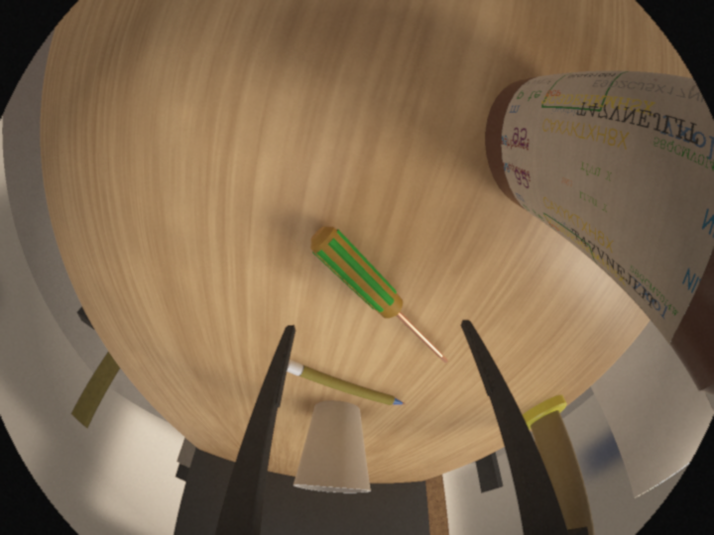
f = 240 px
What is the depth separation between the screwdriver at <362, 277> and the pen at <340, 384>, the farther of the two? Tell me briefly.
Depth difference is 6.5 centimetres.
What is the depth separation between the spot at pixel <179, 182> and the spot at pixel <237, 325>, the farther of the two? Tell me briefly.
Depth difference is 5.4 centimetres.
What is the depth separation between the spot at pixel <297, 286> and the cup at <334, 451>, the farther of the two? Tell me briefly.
Depth difference is 2.5 centimetres.
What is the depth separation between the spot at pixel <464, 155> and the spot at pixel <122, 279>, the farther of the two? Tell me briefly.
Depth difference is 4.3 centimetres.
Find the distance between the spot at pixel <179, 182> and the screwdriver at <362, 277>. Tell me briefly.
Estimated: 10.8 centimetres.
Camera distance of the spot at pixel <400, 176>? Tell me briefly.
It's roughly 9.8 centimetres from the lens.
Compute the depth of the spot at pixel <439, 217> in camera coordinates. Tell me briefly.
About 10.8 centimetres from the camera.
